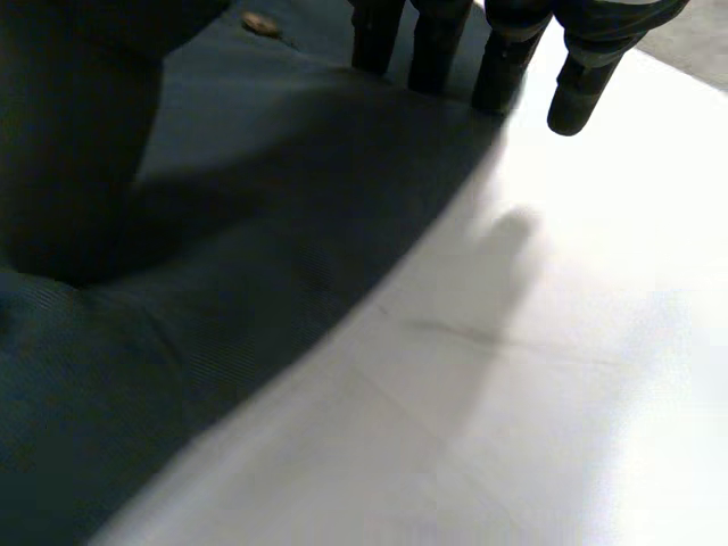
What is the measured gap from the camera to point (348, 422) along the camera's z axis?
0.397 feet

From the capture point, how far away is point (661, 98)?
1.265ft

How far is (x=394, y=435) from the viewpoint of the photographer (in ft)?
0.398

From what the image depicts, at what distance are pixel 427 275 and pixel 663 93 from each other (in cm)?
37.5

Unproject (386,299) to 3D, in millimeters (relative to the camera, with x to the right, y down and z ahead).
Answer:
(8, 10, 146)

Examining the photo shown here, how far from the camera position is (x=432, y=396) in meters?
0.132

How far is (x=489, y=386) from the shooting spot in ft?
0.456

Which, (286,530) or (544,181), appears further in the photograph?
(544,181)

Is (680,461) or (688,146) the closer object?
(680,461)

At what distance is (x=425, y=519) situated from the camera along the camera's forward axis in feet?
0.357

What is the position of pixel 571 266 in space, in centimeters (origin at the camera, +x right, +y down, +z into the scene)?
(8.9, -0.1, 18.8)

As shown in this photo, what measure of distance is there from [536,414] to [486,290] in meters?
0.048

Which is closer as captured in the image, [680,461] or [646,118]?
[680,461]

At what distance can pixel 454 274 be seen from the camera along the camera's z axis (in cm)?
16.8

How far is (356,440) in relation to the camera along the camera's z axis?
118 millimetres

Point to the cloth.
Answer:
(228, 249)

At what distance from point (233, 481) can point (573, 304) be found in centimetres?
13.7

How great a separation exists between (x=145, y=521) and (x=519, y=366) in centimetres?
11.3
